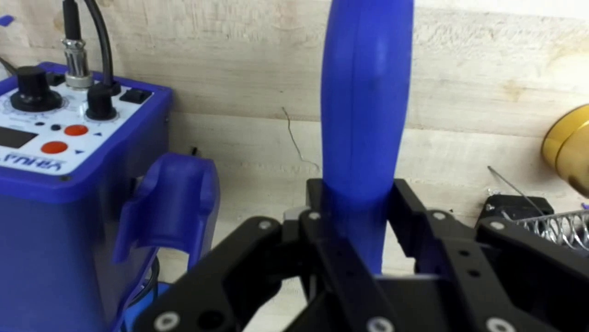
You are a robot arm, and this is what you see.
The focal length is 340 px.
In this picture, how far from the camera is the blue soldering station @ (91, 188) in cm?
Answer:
17.5
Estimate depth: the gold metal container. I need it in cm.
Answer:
26.5
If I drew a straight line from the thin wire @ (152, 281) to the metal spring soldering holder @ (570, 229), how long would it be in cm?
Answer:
41.2
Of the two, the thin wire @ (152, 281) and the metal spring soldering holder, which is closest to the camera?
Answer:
metal spring soldering holder
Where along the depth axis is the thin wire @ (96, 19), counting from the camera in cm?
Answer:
23.2
